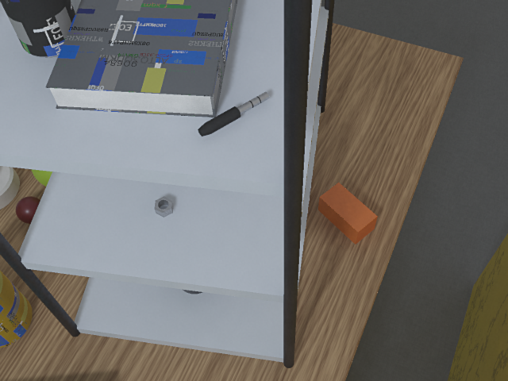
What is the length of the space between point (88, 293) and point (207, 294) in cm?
17.1

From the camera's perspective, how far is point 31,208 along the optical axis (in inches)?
35.12

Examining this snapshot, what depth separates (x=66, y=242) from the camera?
645 mm

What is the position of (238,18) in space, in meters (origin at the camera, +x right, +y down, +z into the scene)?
(-0.014, -0.156, 0.529)

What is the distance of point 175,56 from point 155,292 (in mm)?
447

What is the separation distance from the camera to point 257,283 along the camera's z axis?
608 mm

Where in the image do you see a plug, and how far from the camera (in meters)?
[230,115], 0.455 meters

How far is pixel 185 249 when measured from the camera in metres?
0.63

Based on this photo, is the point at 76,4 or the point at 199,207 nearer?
the point at 76,4

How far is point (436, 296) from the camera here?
5.582ft

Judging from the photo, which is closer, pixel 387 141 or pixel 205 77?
pixel 205 77

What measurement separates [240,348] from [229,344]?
0.048ft

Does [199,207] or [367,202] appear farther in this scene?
[367,202]

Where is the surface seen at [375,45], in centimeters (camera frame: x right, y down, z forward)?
(23.0, -27.5, 110.9)

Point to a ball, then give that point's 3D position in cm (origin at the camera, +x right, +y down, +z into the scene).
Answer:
(27, 209), at (-34.5, 2.8, 89.0)

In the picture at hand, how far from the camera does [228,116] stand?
1.490 ft

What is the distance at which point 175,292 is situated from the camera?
829 millimetres

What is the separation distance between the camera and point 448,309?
167.7cm

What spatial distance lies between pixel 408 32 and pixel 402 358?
1309mm
